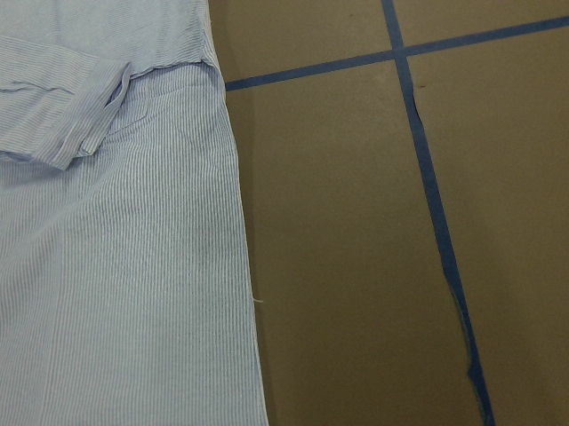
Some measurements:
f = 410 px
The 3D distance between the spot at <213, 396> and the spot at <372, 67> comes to 0.286 m.
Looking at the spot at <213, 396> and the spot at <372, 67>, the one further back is the spot at <372, 67>.
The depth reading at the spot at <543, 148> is 0.300 m.
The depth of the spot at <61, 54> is 0.409 m.
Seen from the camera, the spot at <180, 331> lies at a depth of 0.298 m.
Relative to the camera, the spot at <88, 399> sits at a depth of 0.290 m.
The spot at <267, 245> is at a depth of 0.311 m.
